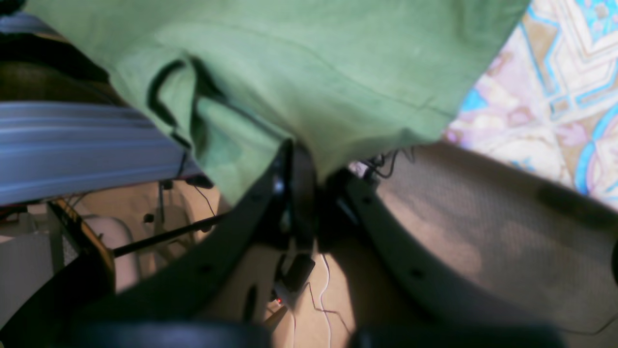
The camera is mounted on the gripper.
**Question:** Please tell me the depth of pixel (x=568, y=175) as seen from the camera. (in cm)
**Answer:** 14 cm

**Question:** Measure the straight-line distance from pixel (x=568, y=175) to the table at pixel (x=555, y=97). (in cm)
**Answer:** 4 cm

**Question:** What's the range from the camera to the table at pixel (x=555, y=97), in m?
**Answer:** 0.14 m

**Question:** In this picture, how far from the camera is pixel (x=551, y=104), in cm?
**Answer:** 14 cm

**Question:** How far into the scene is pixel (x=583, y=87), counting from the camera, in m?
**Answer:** 0.13 m

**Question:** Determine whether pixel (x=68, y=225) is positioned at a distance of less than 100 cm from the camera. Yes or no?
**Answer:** Yes

